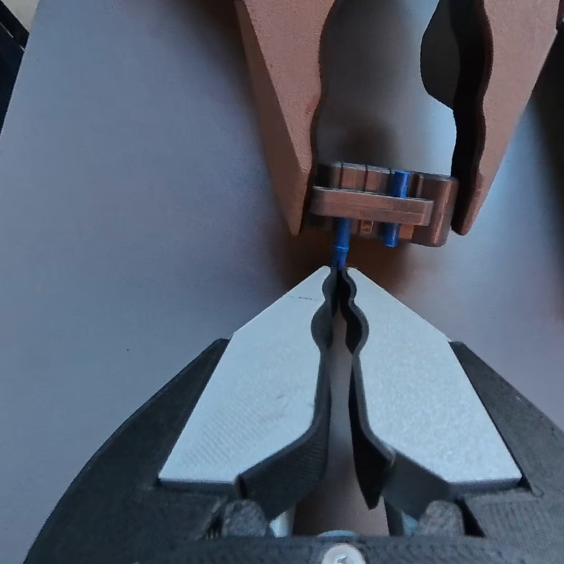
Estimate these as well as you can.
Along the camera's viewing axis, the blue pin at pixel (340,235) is 0.128 m out.
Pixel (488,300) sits 0.142 m from the camera.
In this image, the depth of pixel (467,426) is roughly 0.067 m.
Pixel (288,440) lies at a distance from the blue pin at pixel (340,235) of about 0.076 m.
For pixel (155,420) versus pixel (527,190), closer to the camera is pixel (155,420).
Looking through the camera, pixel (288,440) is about 0.070 m away.
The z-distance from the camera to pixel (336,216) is 0.120 m.
